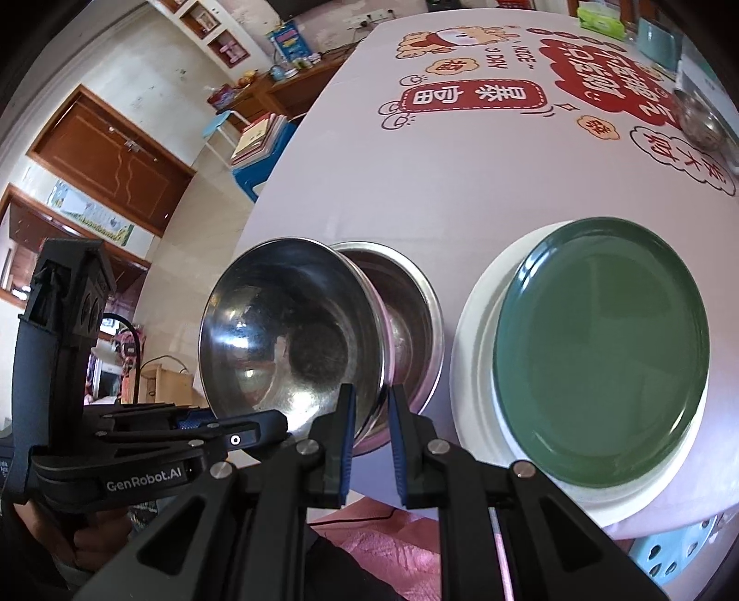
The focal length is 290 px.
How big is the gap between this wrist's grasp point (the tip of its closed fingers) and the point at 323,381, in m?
0.053

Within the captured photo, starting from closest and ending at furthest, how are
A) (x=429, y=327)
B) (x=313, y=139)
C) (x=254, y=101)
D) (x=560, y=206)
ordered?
(x=429, y=327)
(x=560, y=206)
(x=313, y=139)
(x=254, y=101)

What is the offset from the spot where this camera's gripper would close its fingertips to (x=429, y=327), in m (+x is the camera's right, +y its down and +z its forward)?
(0.034, -0.031, 0.037)

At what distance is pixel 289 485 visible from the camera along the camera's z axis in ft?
0.205

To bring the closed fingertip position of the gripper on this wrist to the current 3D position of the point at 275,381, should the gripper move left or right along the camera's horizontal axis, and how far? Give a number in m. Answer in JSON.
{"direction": "left", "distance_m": 0.063}

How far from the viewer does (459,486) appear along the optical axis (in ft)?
0.200

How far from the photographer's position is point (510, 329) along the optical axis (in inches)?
6.23

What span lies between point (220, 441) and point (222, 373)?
0.191 ft

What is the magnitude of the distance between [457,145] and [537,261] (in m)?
0.188

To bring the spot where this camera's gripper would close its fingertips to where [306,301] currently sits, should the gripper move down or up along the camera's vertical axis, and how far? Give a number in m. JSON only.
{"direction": "up", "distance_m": 0.047}

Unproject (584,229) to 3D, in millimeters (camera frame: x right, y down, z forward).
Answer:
(143, -59, 142)

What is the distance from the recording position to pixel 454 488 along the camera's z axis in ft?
0.197

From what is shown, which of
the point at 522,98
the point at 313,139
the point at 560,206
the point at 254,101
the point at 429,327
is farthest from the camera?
the point at 254,101

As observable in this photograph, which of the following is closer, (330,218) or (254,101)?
(330,218)

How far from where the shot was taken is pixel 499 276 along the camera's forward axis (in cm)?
18.8

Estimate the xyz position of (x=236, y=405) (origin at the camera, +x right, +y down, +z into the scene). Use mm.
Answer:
(-84, 54, 156)

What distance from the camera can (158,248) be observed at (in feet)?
7.752

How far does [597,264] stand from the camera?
0.465 feet

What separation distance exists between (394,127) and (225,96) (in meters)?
2.375

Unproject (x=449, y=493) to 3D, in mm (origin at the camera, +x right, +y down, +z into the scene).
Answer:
(20, 44, 59)

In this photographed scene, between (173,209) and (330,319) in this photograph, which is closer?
(330,319)

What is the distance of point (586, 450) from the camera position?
12.3 centimetres

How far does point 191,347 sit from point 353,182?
173.8 cm

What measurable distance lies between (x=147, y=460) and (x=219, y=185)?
2744mm

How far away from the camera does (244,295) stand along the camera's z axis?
16.4cm

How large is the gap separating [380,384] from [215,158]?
3.395m
